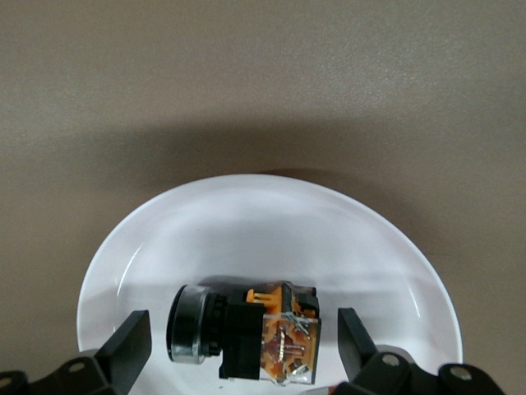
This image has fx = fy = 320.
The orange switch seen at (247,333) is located 0.025 metres from the end effector's fingertips.
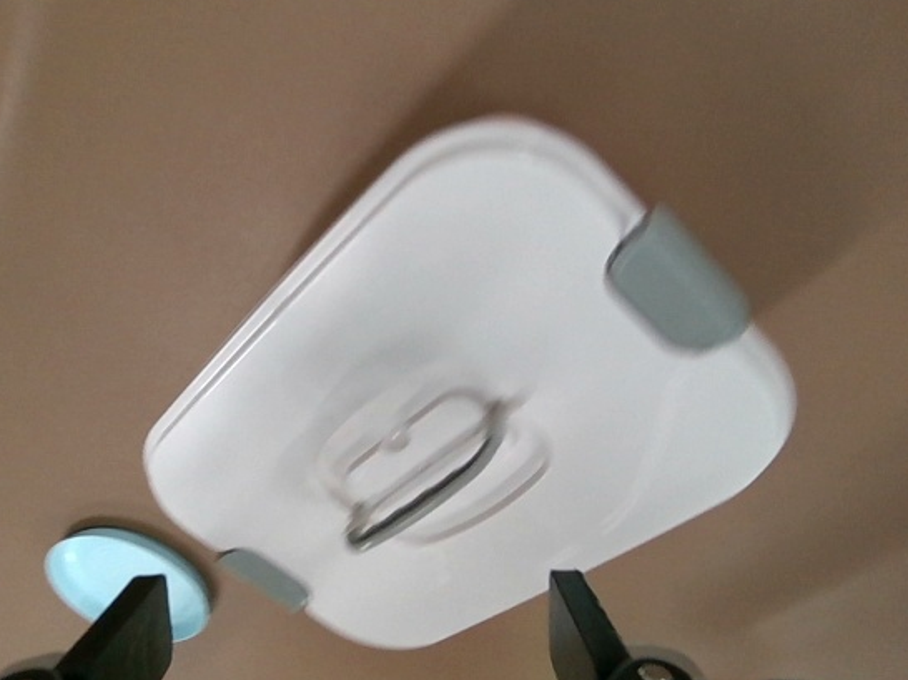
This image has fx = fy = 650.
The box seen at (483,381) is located 0.166 metres from the end effector's fingertips.
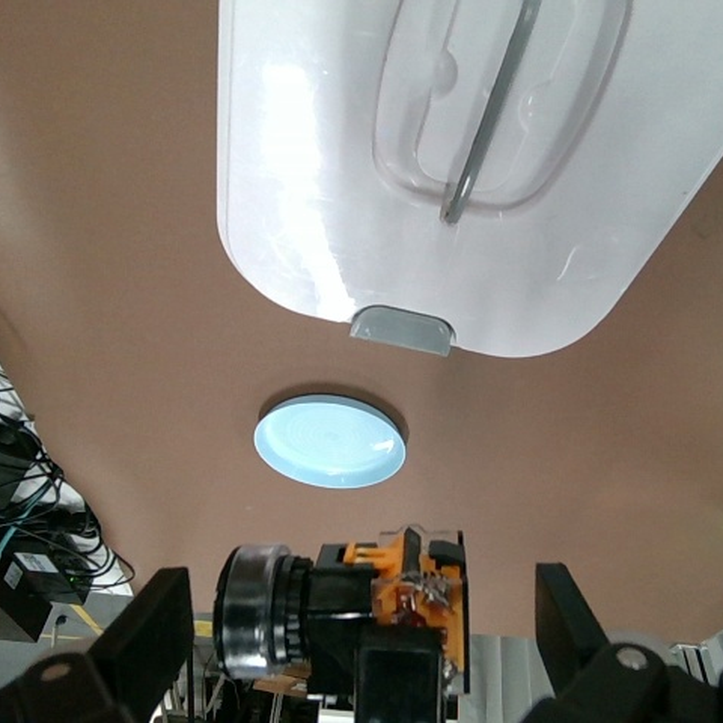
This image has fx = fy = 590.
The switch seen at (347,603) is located 0.045 metres from the end effector's fingertips.
